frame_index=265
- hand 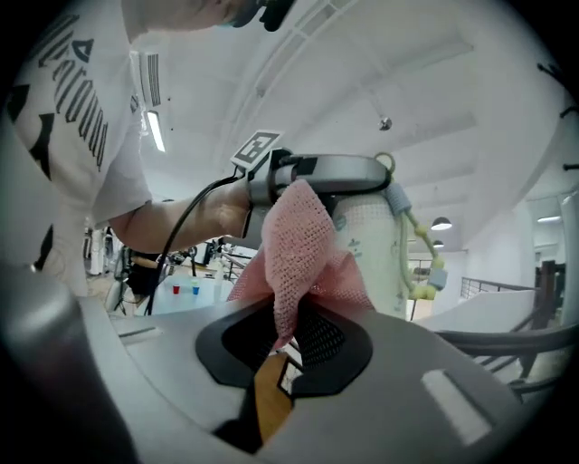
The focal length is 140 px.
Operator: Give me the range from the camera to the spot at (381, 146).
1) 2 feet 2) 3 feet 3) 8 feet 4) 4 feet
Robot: 3
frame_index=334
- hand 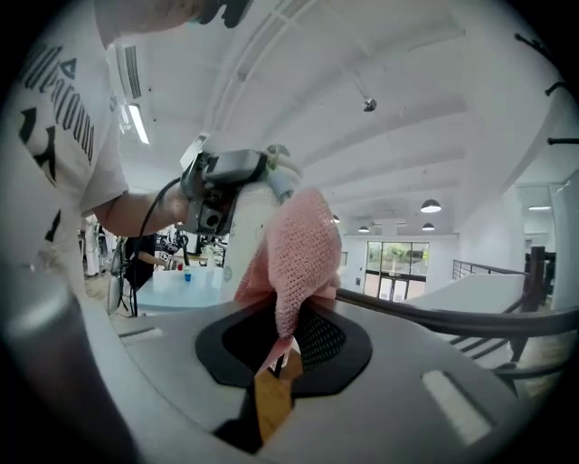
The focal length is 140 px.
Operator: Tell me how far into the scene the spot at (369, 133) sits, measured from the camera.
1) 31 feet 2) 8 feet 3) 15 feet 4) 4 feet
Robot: 2
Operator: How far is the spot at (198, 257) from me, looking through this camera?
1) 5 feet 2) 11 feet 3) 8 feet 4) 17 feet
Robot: 3
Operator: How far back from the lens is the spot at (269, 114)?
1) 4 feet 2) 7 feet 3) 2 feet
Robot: 2
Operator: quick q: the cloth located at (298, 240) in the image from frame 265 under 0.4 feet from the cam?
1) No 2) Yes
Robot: 2
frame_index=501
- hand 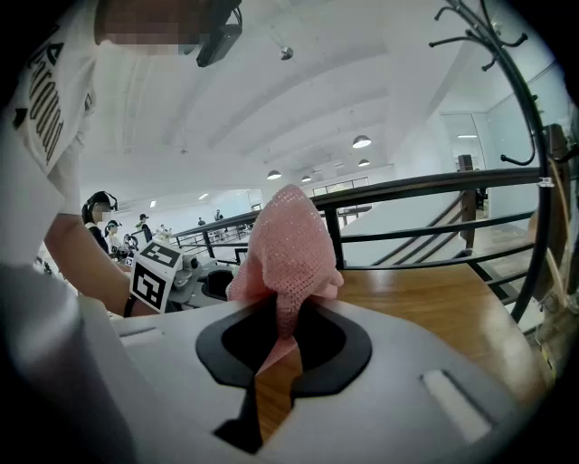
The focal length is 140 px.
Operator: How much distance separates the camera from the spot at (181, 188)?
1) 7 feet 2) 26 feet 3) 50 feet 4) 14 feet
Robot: 4
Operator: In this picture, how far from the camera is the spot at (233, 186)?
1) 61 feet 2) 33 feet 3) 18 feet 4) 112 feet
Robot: 3
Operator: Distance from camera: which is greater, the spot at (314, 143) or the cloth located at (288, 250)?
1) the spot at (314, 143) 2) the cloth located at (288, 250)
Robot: 1
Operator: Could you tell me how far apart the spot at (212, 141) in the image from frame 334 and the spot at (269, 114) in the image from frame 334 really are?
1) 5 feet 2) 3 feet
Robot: 1
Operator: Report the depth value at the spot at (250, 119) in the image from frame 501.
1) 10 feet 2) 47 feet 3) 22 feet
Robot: 1
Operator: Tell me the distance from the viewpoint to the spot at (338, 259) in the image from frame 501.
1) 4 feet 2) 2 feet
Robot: 2
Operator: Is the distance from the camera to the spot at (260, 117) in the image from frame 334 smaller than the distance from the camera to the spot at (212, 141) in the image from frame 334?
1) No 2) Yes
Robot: 2
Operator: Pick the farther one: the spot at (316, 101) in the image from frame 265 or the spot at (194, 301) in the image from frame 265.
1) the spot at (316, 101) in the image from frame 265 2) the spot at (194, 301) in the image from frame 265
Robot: 1
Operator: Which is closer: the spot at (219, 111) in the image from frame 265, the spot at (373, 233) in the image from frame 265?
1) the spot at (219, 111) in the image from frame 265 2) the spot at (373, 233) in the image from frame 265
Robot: 2
